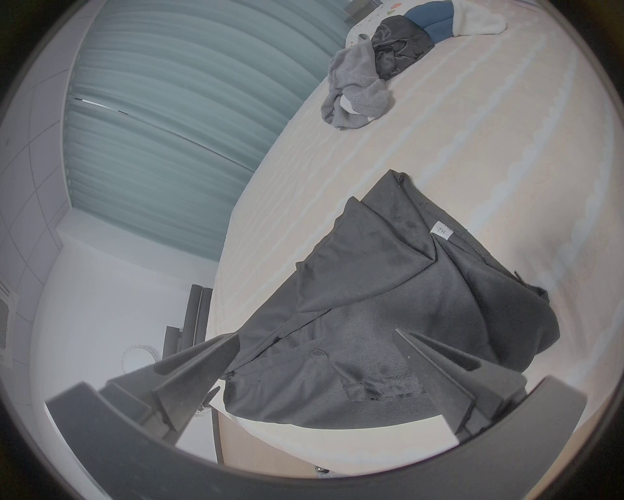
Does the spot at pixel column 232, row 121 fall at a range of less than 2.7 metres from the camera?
yes
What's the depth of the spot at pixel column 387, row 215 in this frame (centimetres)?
18.0
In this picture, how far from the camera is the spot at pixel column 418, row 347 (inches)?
2.5
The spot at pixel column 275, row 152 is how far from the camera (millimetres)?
869
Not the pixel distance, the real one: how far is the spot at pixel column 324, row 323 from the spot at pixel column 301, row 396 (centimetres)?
11.3
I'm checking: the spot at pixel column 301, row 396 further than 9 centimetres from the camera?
yes
